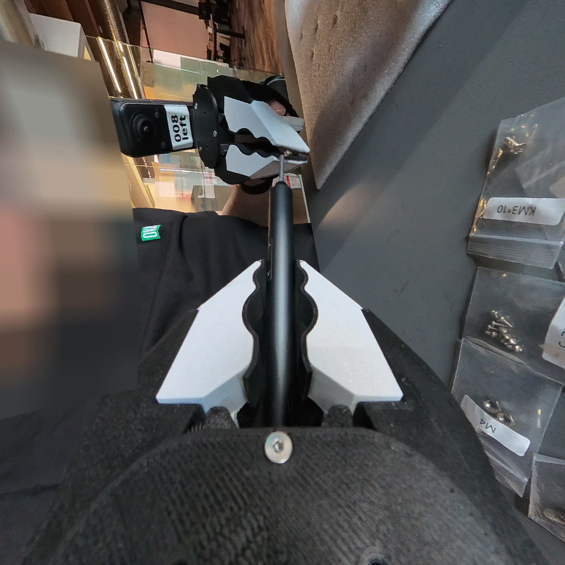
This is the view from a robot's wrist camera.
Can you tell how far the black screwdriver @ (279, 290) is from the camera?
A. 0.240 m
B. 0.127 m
B

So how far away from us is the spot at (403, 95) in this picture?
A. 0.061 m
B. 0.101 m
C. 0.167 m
C

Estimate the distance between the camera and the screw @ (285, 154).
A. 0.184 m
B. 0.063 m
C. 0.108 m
A

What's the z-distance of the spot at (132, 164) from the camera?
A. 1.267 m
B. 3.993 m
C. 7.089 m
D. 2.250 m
B

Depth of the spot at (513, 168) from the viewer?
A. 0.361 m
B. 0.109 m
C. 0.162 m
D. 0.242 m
B

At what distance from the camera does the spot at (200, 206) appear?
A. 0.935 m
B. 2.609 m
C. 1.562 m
B

